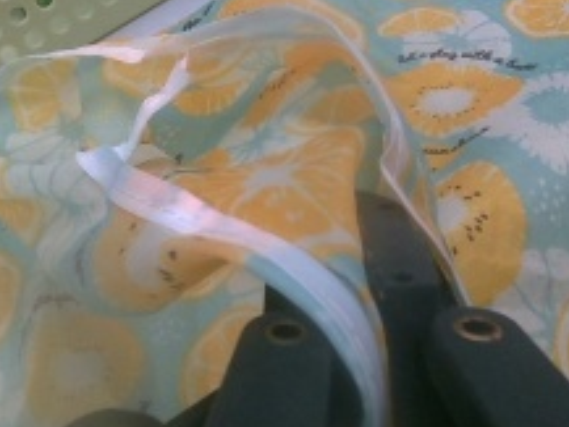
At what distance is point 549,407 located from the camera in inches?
2.24

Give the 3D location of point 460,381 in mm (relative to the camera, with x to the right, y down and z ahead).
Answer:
(20, 19, 63)

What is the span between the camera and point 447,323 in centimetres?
7.2

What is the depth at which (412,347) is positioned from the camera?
79mm

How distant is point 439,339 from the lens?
0.229ft

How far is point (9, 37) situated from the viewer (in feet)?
0.929

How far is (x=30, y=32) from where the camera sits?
0.288 metres

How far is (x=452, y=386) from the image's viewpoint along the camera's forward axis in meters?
0.065

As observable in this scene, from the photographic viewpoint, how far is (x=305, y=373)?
0.064 metres

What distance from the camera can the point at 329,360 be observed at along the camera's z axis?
0.220ft
